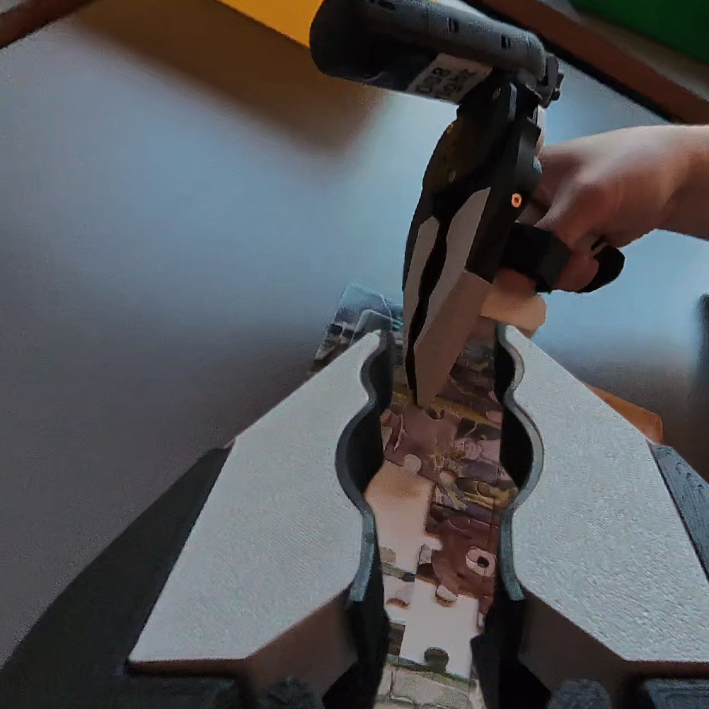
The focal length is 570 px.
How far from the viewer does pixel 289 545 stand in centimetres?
7.9

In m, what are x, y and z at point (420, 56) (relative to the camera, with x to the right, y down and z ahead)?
(0.033, -0.132, 0.262)

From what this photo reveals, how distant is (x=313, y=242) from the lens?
345 millimetres

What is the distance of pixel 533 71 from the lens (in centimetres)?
28.2

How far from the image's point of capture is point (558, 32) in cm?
68.6

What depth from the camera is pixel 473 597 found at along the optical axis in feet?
0.783

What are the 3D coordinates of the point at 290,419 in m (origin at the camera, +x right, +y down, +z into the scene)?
(-0.010, 0.012, 0.104)

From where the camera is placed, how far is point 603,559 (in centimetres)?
6.9

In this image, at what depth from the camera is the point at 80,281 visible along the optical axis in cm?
28.6

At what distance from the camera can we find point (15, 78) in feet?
1.162

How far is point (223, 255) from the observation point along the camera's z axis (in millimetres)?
320

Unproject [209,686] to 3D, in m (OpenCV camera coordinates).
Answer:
(-0.015, 0.036, 0.063)
